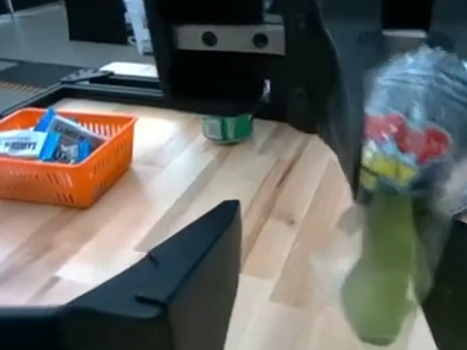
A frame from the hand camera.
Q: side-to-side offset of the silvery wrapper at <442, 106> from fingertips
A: right 1.7 cm
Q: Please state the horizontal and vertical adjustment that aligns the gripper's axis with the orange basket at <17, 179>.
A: left 26.9 cm, down 11.7 cm
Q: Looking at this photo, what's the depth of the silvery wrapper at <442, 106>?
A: around 7.4 cm
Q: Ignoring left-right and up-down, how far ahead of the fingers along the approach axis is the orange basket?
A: around 27.8 cm
